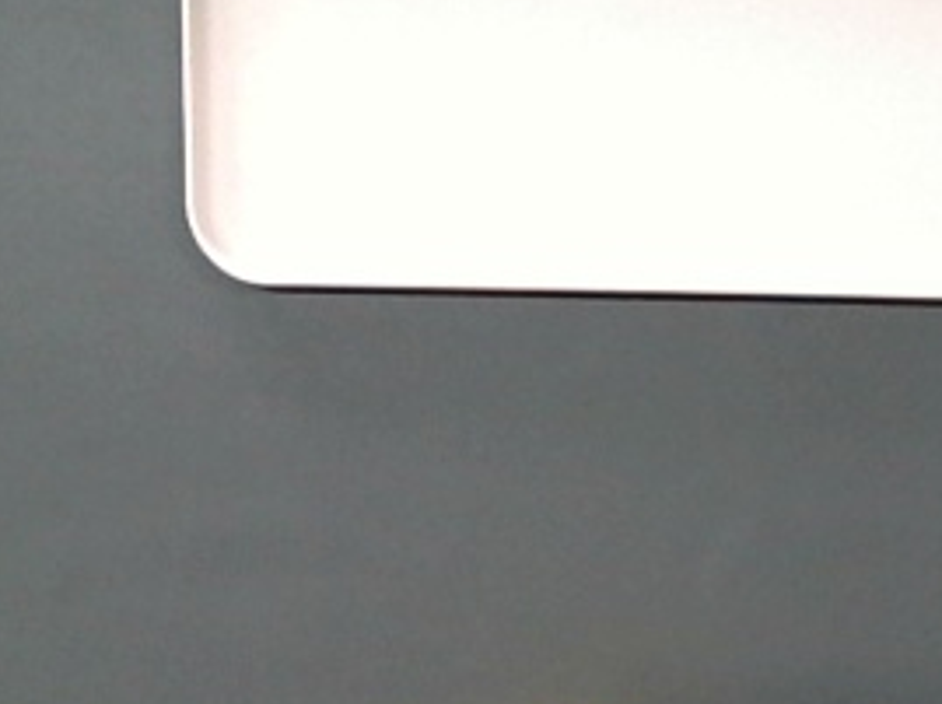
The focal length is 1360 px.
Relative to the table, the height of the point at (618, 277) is zero centimetres.
